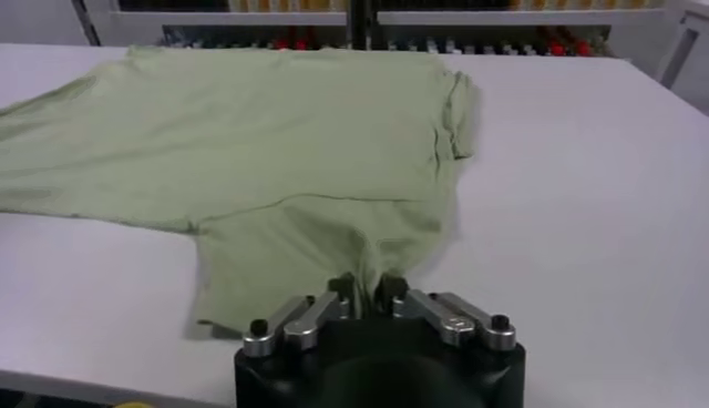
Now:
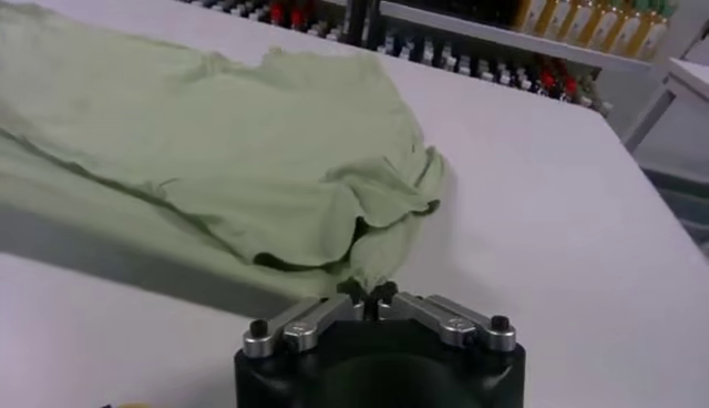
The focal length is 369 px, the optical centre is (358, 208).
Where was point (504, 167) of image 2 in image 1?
[540, 126]
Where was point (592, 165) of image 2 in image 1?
[629, 107]
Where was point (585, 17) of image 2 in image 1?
out of view
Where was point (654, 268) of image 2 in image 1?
out of view
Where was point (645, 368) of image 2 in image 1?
out of view
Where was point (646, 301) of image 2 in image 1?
out of view
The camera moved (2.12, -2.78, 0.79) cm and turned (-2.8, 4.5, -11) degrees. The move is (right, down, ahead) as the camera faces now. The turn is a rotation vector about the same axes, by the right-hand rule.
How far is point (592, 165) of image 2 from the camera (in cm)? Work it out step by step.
In image 1: (629, 107)
Lens distortion: small
Without the rotation = (629, 107) rotated by (2.8, -4.5, 11) degrees = (604, 142)
Disparity in y = 142 - 165 = -23 px
Pixels from centre = 142 - 208 = -66 px
Depth = (focal length * move down - pixels from centre * move ahead) / disparity = (369 * (-2.78) - (-66) * 0.79) / (-23) = (-1025.82 - (-52.14)) / (-23) = -973.68 / (-23) = 42.3 cm
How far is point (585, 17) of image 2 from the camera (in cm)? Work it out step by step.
In image 1: out of view, so can't triangulate
Depth by eye: about 112.0 cm
